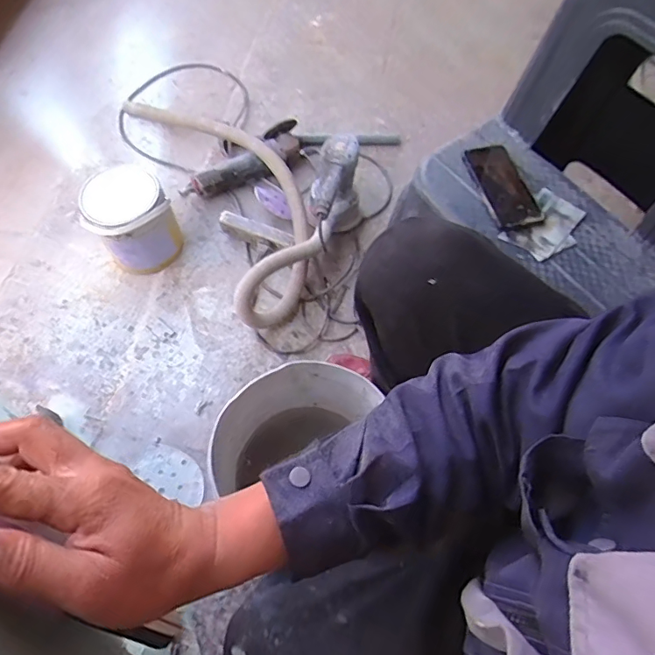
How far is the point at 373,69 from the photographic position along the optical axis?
4.532 ft

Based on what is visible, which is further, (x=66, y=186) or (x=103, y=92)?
(x=103, y=92)

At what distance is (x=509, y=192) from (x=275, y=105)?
2.673 ft

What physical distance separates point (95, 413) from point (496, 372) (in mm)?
823

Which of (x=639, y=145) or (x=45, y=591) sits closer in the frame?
(x=45, y=591)

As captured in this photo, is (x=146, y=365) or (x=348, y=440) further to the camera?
(x=146, y=365)

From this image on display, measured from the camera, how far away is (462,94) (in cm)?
131.6

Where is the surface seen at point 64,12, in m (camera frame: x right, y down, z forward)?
(-0.827, -0.989, 1.554)

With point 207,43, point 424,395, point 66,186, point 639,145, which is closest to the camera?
point 424,395

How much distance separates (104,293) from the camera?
3.473ft

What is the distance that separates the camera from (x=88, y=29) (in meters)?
1.512

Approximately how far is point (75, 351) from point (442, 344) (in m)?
0.818

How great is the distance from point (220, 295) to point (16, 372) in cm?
42.2

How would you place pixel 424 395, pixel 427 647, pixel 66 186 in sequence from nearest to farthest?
pixel 424 395 → pixel 427 647 → pixel 66 186

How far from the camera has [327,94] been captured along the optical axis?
134.6 cm

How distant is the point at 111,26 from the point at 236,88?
0.515 m

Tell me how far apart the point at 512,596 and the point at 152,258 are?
37.11 inches

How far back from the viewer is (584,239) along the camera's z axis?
72.1 cm

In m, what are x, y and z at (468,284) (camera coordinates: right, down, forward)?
(0.124, -0.038, 0.432)

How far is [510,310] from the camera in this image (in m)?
0.432

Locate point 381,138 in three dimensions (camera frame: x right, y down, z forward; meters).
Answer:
(0.136, -0.477, 1.250)

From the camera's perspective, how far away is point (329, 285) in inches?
41.75

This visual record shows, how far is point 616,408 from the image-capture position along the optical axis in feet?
0.889
